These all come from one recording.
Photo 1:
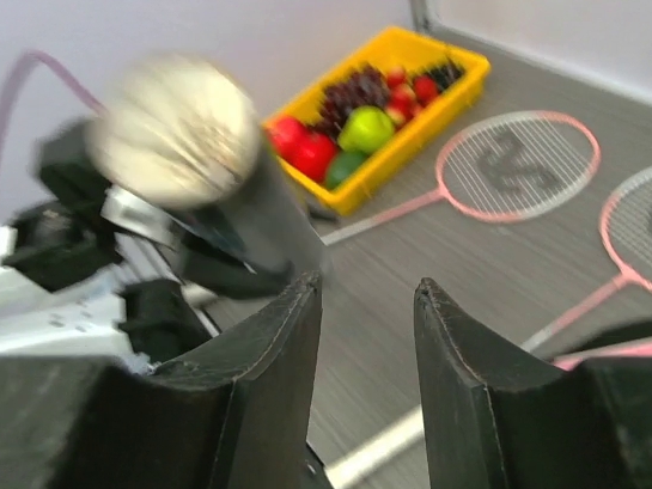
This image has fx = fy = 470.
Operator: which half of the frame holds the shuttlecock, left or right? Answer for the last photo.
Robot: left
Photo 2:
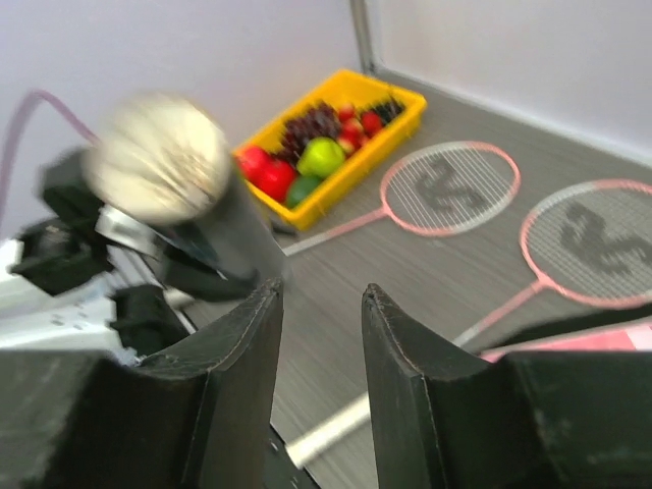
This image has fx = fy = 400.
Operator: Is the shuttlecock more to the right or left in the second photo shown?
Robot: left
